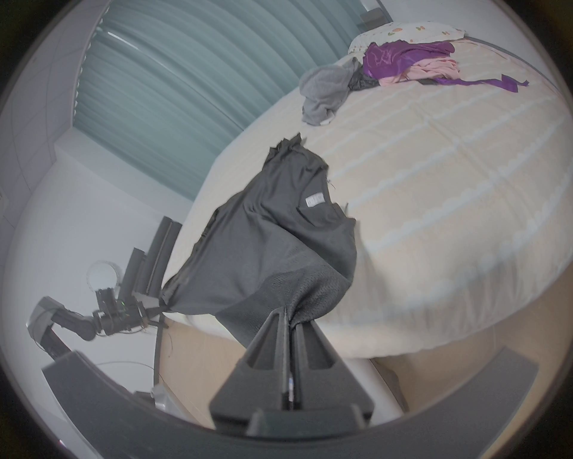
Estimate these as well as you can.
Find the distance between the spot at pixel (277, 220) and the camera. Roughly 27.9 cm
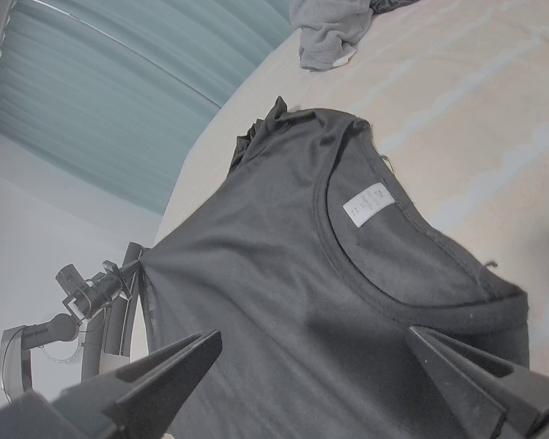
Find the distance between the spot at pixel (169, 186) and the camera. Roughly 212.6 cm
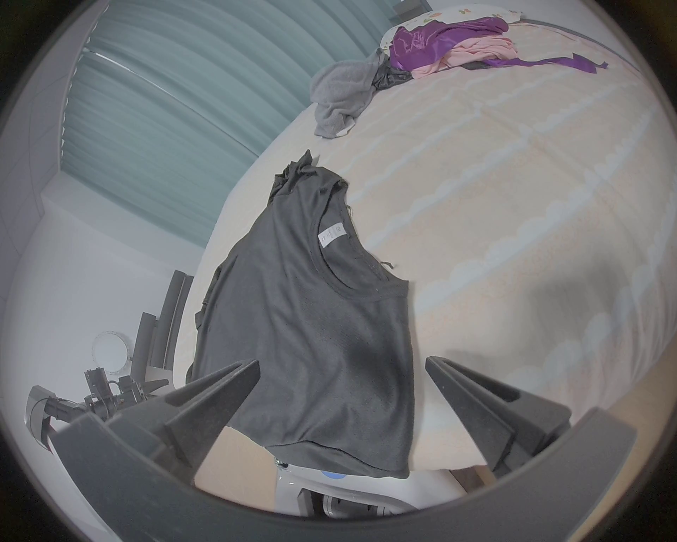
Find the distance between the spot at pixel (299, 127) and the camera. Roughly 66.6 cm
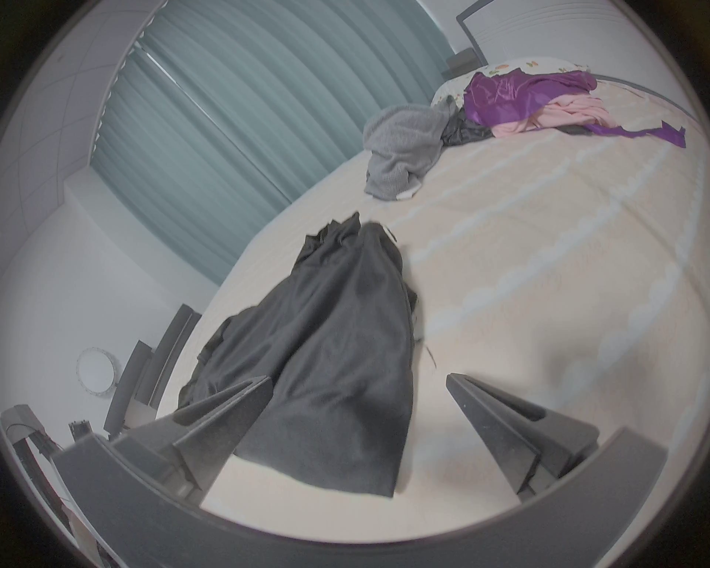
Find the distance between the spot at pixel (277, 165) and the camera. Roughly 127.2 cm
